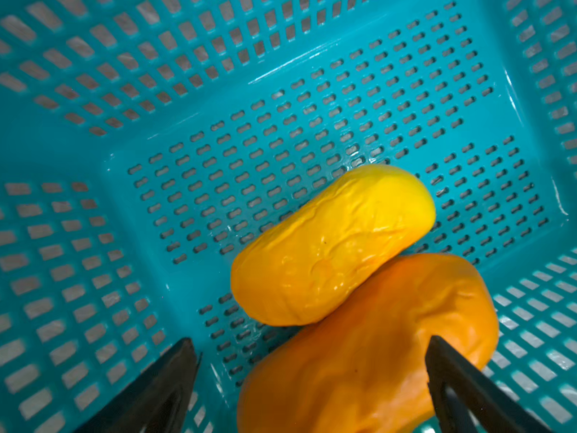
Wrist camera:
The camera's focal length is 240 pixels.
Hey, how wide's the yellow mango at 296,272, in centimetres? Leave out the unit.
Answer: 4.7
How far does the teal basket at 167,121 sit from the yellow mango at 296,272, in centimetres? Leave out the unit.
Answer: 12.5
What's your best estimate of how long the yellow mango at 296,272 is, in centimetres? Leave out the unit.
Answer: 11.0
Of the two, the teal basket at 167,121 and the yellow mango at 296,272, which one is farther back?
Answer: teal basket
